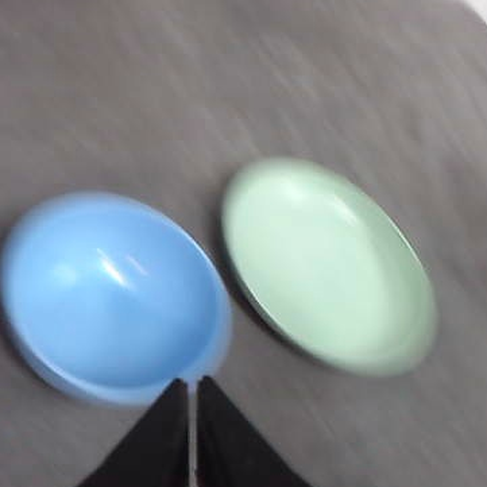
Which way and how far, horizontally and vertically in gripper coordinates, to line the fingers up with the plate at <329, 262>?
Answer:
In the gripper's frame, pointing the fingers straight at the plate at <329, 262> calls for a shift of 11.8 cm right and 12.7 cm down.
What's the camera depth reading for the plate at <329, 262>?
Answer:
The camera is 53.5 cm from the plate at <329, 262>.
